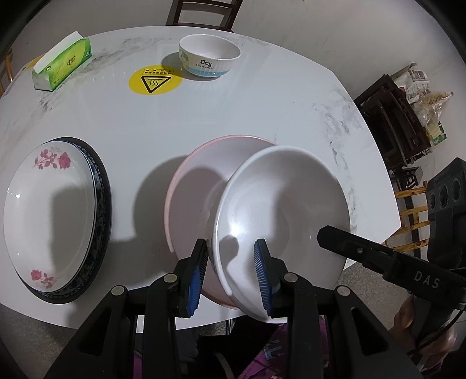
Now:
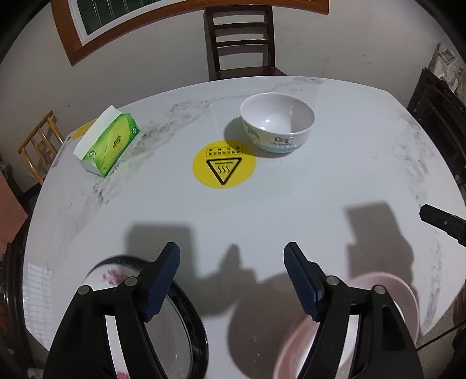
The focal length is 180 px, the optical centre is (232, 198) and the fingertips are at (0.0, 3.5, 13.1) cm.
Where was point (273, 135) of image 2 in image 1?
[199, 58]
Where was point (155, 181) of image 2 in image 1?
[95, 90]
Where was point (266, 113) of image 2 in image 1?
[201, 49]
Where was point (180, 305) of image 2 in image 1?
[94, 173]
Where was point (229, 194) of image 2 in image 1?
[153, 99]
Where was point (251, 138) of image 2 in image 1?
[182, 61]
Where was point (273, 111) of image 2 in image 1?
[208, 49]
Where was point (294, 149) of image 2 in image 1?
[216, 76]
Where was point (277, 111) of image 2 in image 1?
[212, 50]
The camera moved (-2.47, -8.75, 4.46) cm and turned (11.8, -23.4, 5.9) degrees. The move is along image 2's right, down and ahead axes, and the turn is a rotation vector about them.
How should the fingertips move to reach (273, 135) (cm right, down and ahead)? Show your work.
In image 1: (199, 58)
Lens distortion: too large to triangulate
Depth ≈ 21.8 cm
Right of the camera ≈ 5.3 cm
Down from the camera ≈ -8.0 cm
Offset = (right, down, depth) − fingertips = (5.3, -8.0, 21.8) − (0.0, 3.5, 13.1) = (5.3, -11.5, 8.7) cm
Between the fingers? no
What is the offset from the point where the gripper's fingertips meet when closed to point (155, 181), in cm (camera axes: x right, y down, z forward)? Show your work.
In image 1: (95, 90)
Lens distortion: too large to triangulate
Depth ≈ 27.0 cm
Right of the camera ≈ -12.3 cm
Down from the camera ≈ -2.6 cm
Offset = (right, down, depth) − fingertips = (-12.3, -2.6, 27.0) − (0.0, 3.5, 13.1) = (-12.3, -6.1, 13.9) cm
Between the fingers? no
